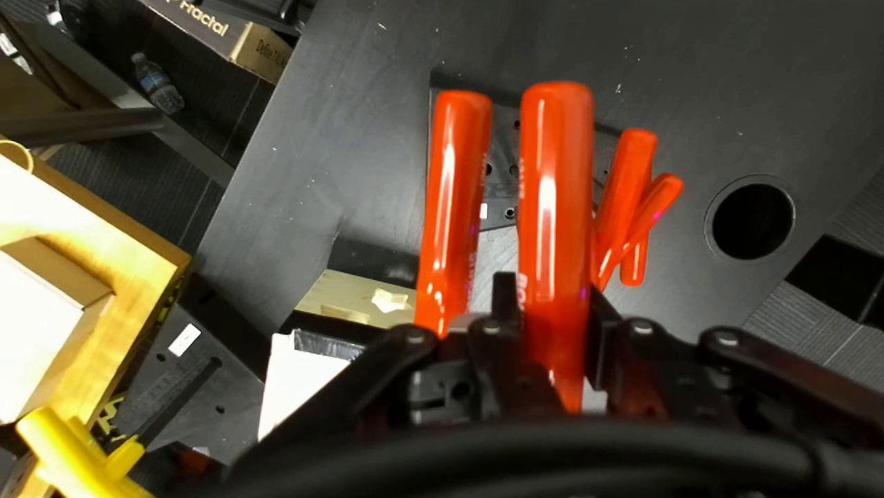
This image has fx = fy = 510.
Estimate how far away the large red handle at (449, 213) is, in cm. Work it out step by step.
Actual size ≈ 1.9 cm
Edges: (425, 211), (479, 217)
Apparent size = √((479 − 425)² + (217 − 211)²) = 54 px
Distance from the camera = focal length × actual size ÷ apparent size = 510 × 1.9 ÷ 54 = 17.9 cm
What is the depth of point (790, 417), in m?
0.11
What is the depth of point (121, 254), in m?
0.48
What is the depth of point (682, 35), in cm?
43.7
